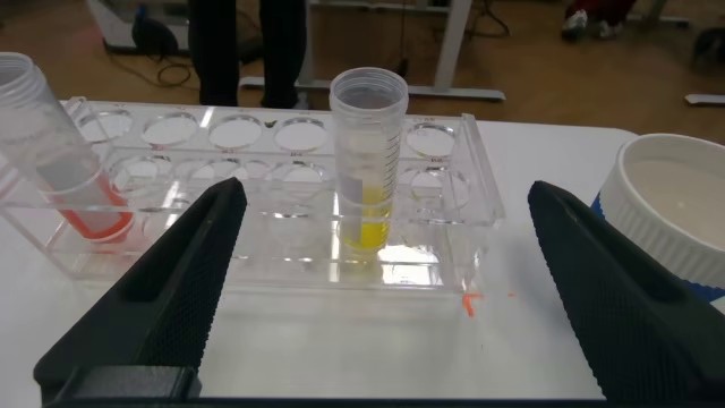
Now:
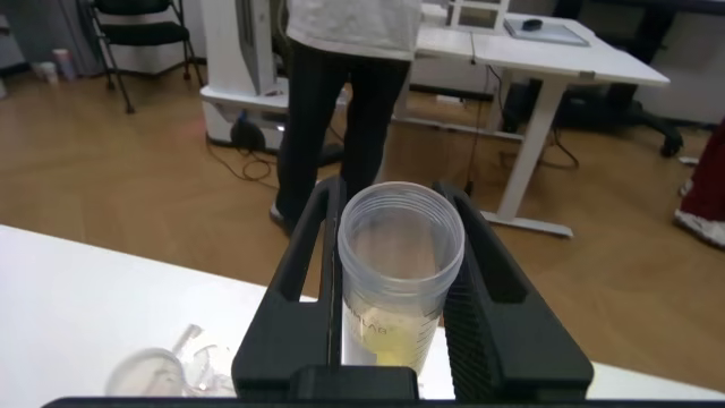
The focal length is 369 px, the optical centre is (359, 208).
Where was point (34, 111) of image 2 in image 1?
out of view
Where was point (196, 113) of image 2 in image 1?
[85, 18]
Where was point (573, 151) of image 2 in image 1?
[504, 19]
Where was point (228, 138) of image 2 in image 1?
[131, 44]
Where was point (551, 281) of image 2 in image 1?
hidden
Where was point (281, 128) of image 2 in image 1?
[191, 23]
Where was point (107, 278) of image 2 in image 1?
out of view
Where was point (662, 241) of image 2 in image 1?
[584, 94]
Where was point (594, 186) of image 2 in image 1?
[523, 50]
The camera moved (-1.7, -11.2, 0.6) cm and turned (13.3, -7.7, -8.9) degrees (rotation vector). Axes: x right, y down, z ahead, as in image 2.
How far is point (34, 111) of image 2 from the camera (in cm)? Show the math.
In image 1: out of view, so can't triangulate
Depth by eye ≈ 228.3 cm
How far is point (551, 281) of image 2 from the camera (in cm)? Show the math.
In image 1: hidden, so can't triangulate
Depth by eye ≈ 139.2 cm
